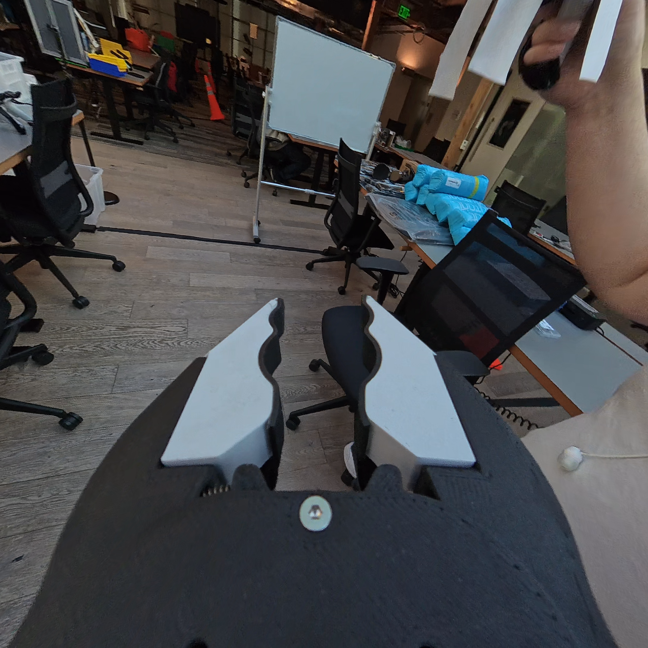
How far does the camera sit from point [172, 247]? Tell me briefly. Point [172, 247] lies at roughly 2.17 meters from the camera.
Of the two, point [117, 150] and point [309, 371], which is closest to the camera? Answer in a sentence. Of point [117, 150] and point [309, 371], nearest the camera position is point [309, 371].
Give me the depth of point [412, 187]. Tell me briefly. In camera coordinates, point [412, 187] has a depth of 1.71 meters.
Tell me how much more distant point [125, 222] is than point [384, 319]. Answer in a sentence. The camera's distance to point [125, 222] is greater than its distance to point [384, 319] by 2.13 meters.
What's the depth of point [409, 234] in this frame? Answer in a sentence. The distance between the camera and point [409, 234] comes out to 1.30 meters.
how far between point [409, 234] and point [384, 319]
Tell me briefly. The Euclidean distance from point [409, 234] to point [384, 319] measures 1.32 meters.
